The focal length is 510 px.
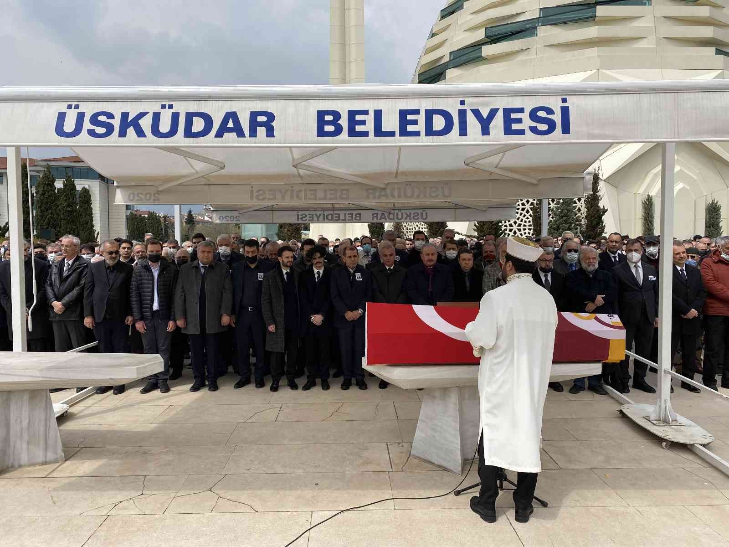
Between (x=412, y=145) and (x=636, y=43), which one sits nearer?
(x=412, y=145)

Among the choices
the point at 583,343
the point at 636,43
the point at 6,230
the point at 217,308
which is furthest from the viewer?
the point at 636,43

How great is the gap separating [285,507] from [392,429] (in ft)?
5.75

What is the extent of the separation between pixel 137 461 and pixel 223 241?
4.44 meters

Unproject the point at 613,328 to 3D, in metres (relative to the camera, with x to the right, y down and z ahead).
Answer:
(2.03, 0.45, 4.14)

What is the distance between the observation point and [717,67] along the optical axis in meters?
36.1

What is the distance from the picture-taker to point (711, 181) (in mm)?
37281

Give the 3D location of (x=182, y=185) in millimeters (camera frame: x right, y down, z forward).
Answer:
(-2900, -1401, 8070)

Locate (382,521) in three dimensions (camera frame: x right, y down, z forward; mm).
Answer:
(115, 1620, 3322)

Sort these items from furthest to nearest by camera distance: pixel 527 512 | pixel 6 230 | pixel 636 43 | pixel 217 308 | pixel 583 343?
pixel 636 43, pixel 6 230, pixel 217 308, pixel 583 343, pixel 527 512

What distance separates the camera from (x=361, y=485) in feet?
12.6

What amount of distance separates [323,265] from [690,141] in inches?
170

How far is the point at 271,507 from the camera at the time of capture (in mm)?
3500

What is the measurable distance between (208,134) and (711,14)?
4977 cm

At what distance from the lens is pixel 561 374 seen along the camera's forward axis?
3916 mm

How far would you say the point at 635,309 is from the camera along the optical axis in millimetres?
6438

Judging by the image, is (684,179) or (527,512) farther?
(684,179)

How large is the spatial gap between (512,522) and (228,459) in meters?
2.36

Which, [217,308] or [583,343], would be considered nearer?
[583,343]

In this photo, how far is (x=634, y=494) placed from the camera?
3.69 m

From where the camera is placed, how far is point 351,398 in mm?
6164

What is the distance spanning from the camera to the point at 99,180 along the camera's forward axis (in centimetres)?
7294

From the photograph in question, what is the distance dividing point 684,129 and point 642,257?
3878 millimetres
